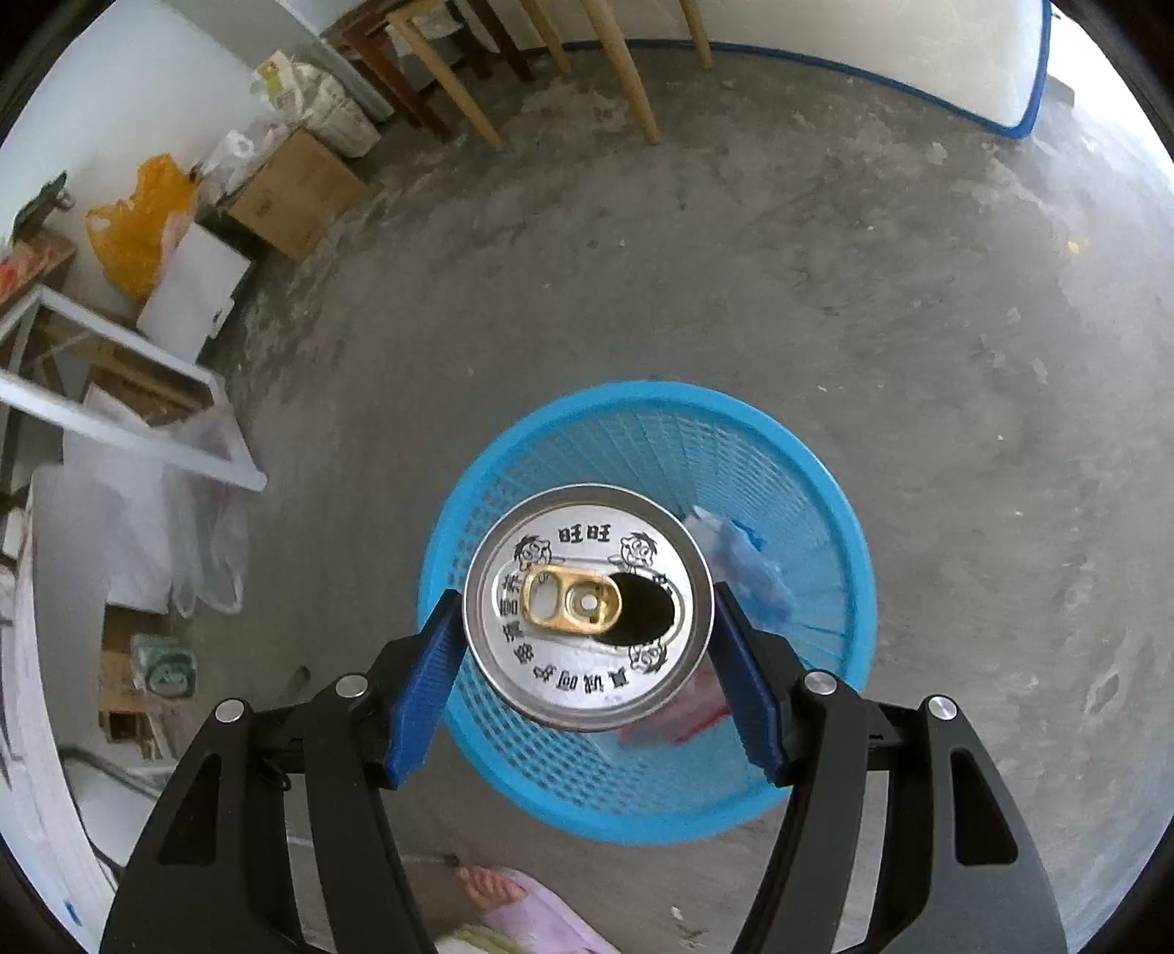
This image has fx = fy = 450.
Edge to edge, how wide is the can at 588,588?

I'd put it at 0.057 m.

Work out how far the can at 588,588 is from the camera's viewpoint.

The can at 588,588 sits about 0.098 m away.

